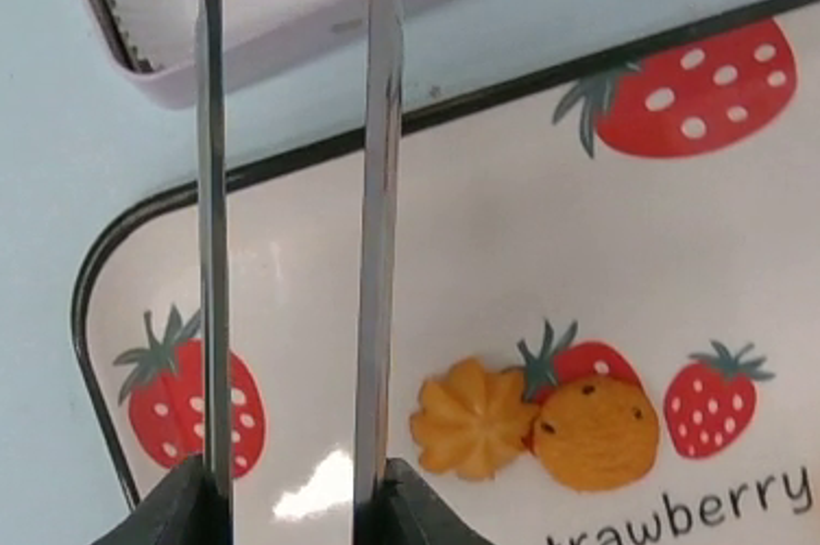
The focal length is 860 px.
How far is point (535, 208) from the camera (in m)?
0.29
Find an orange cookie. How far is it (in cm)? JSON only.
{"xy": [474, 417], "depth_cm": 29.1}
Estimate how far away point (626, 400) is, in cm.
29.2
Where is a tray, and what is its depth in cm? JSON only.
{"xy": [818, 232], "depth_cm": 28.7}
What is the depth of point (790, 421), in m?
0.30
